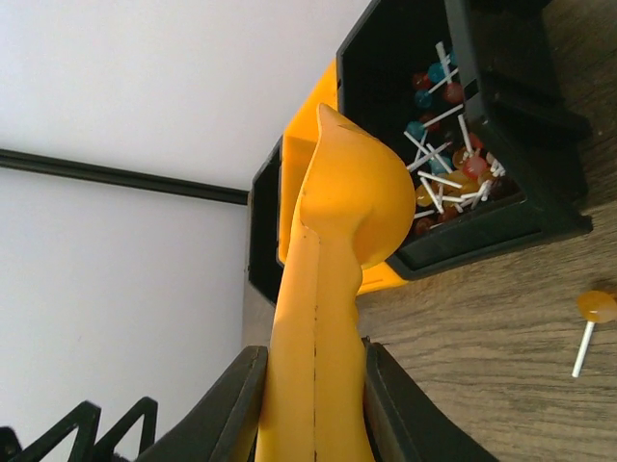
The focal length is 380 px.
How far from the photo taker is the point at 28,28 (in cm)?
48.7

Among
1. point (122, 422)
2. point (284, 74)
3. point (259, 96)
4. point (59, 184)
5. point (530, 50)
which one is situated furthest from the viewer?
point (59, 184)

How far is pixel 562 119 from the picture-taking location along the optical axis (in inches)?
6.77

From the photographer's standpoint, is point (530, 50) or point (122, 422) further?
point (122, 422)

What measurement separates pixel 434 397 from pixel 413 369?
0.027m

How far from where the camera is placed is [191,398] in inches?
29.26

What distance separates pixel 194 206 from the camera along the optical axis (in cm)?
88.6

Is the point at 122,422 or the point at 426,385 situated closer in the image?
the point at 426,385

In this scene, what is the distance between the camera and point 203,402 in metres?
0.065

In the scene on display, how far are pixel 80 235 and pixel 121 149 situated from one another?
198mm

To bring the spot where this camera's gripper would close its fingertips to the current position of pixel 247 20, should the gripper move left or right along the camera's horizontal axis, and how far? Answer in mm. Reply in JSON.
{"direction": "left", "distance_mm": 78}

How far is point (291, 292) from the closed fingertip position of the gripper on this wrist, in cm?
2.0

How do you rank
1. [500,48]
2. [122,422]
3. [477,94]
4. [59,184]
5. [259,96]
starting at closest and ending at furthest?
[477,94], [500,48], [122,422], [259,96], [59,184]

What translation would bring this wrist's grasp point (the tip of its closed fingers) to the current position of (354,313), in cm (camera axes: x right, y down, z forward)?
(1.0, -1.4, -0.1)

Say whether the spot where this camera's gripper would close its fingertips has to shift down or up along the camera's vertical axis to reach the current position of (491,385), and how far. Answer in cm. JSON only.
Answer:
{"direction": "down", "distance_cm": 5.7}

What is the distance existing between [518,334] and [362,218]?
14.5 centimetres

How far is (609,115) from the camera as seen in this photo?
17.9cm

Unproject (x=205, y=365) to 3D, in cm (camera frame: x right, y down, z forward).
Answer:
(-20.8, 27.8, 77.5)

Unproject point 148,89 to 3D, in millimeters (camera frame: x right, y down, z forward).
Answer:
(-251, -226, 594)

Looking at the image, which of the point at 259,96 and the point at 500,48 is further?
the point at 259,96

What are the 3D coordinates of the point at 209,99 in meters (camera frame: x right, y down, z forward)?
(-0.160, -0.217, 0.619)

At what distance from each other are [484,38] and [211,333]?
0.757 m

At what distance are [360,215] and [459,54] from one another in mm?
98

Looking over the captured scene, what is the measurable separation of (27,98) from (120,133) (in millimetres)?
144

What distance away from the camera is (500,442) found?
209mm

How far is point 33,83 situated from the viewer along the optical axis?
0.576 meters

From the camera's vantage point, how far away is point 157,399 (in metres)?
0.721
